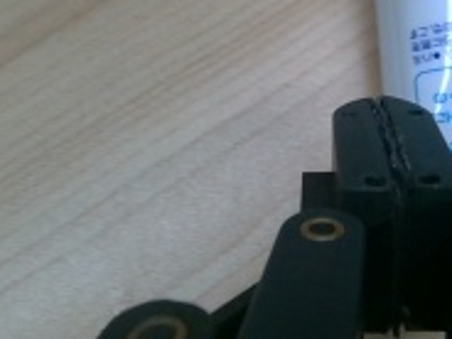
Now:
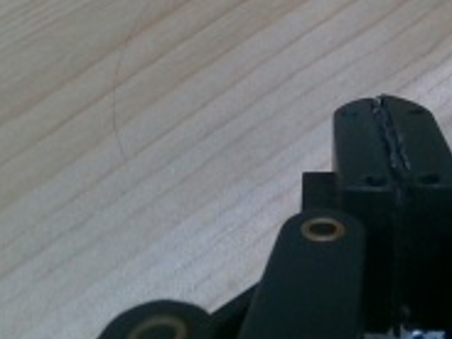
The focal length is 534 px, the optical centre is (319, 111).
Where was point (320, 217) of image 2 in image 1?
on the gripper
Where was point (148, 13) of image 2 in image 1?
out of view
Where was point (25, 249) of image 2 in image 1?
out of view
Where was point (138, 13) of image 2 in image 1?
out of view
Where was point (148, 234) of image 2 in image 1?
out of view
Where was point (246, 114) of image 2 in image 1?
out of view
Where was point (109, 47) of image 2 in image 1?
out of view
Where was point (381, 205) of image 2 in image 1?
on the gripper
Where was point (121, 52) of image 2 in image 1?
out of view
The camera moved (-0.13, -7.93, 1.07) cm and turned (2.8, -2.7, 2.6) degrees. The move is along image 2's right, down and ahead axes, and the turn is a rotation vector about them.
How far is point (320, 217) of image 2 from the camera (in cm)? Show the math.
Same point in image 1: it moves with the camera, so can't triangulate
Depth by eye ≈ 7.5 cm
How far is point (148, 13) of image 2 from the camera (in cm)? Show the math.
Same point in image 1: out of view, so can't triangulate
Depth by eye ≈ 15.6 cm
